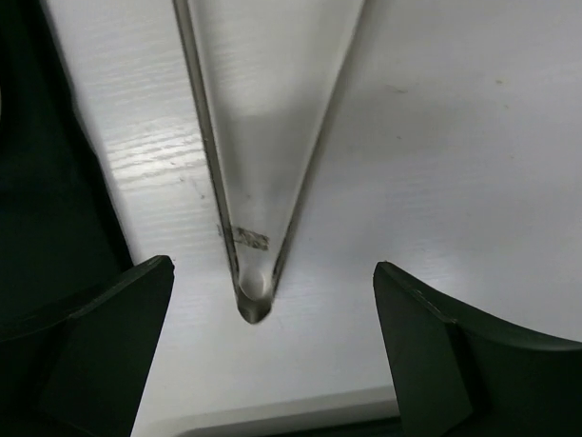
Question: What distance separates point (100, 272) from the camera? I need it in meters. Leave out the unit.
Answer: 0.212

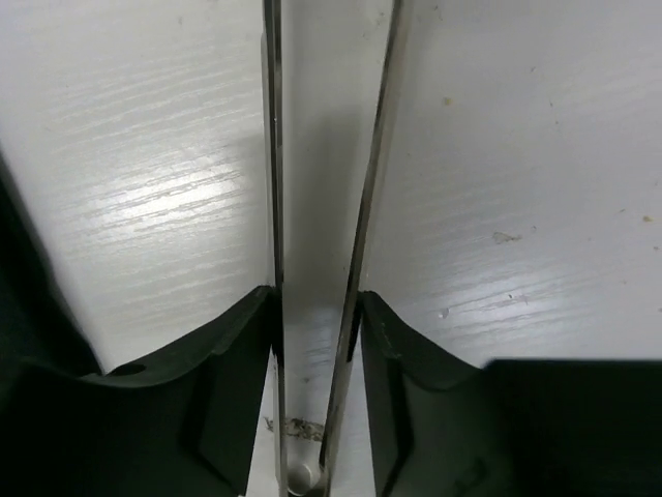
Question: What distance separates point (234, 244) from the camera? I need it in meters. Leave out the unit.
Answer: 0.145

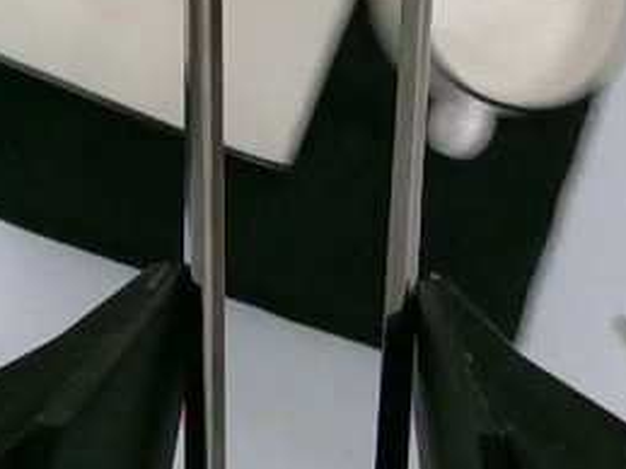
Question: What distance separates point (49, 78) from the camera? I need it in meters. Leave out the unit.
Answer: 0.366

